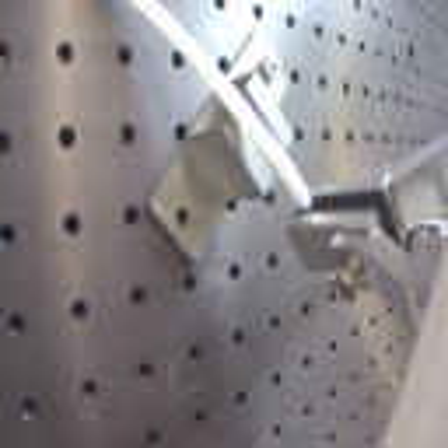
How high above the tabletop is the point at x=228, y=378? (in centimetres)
0.0
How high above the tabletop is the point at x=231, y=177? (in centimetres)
1.6
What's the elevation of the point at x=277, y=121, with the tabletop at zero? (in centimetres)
2.8
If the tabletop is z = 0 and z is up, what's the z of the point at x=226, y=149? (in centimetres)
2.4
